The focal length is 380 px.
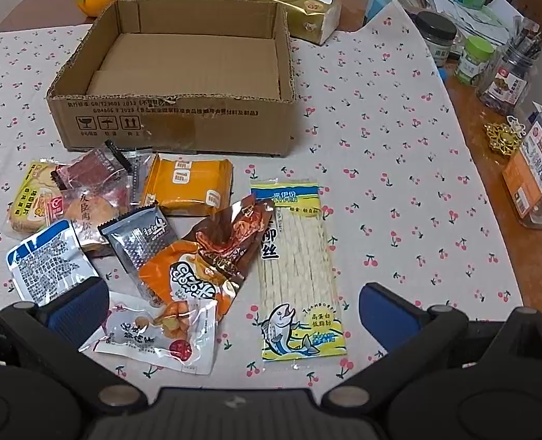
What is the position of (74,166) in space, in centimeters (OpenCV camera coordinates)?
(-19.7, -5.2, 35.4)

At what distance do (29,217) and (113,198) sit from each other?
3.45 inches

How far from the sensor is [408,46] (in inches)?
21.33

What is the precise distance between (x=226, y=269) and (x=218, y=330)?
0.05 metres

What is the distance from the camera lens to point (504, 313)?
34.0 centimetres

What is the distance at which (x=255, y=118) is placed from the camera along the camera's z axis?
1.217 ft

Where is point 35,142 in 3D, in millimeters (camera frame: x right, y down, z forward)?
(-278, -89, 394)

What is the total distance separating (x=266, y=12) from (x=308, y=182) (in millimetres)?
290

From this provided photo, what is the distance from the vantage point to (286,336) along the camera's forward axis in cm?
30.3

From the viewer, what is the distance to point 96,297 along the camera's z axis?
0.384 ft

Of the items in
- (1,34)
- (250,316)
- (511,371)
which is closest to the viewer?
(511,371)

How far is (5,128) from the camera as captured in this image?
0.40 meters

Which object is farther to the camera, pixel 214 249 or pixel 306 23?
pixel 306 23

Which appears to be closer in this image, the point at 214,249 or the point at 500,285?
the point at 214,249

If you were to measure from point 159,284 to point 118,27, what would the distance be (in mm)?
417

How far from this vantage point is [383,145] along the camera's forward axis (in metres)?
0.45

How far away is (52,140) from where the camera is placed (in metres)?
0.40

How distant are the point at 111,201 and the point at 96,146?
93mm

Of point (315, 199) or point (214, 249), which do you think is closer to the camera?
point (214, 249)

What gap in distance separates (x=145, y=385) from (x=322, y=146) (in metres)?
0.31

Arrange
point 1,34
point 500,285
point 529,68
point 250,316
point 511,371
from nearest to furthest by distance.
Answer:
point 511,371
point 250,316
point 500,285
point 529,68
point 1,34

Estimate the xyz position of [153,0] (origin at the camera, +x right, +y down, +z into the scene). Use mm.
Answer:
(-166, -317, 480)

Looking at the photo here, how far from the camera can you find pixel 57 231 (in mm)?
306
